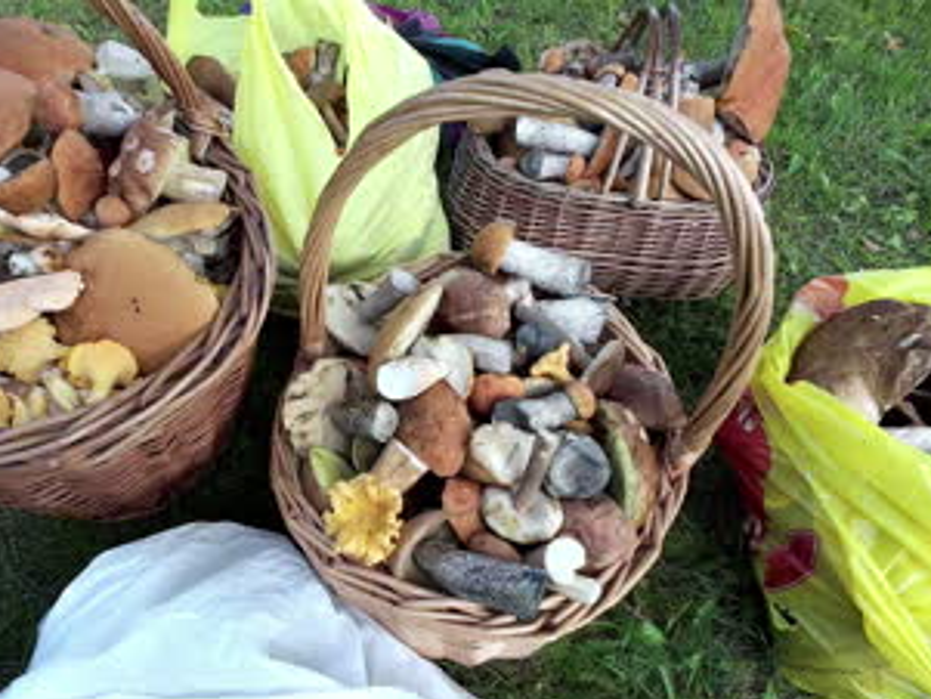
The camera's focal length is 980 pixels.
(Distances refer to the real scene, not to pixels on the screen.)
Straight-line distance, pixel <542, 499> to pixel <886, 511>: 11.6 inches.
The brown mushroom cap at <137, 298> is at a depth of 29.1 inches.
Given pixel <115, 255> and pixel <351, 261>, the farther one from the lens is pixel <351, 261>.
